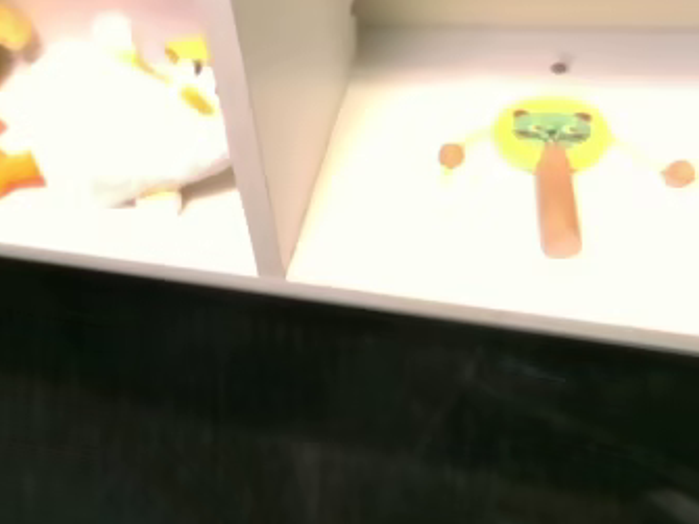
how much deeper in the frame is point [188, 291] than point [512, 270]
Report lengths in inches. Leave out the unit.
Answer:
4.3
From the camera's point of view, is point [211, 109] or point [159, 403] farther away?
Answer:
point [159, 403]
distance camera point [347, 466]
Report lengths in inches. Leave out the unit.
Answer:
13.5
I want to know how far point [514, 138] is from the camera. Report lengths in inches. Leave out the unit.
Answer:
14.0
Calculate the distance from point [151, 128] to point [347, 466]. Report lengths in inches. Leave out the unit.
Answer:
7.5
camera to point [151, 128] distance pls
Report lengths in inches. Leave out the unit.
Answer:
11.8
